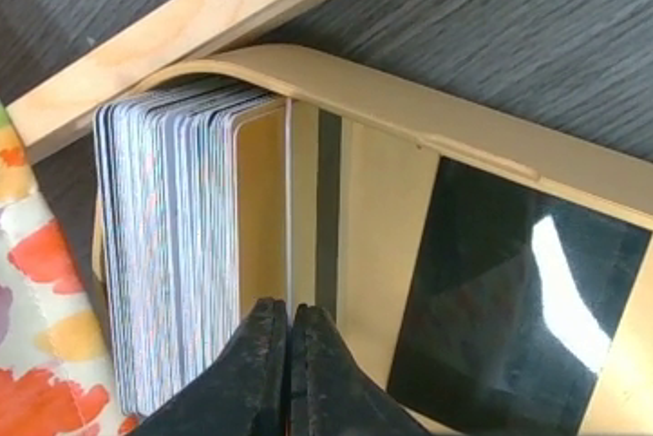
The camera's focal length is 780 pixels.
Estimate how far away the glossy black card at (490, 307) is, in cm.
19.8
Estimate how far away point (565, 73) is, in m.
0.19
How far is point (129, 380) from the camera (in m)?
0.20
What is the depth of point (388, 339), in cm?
22.5
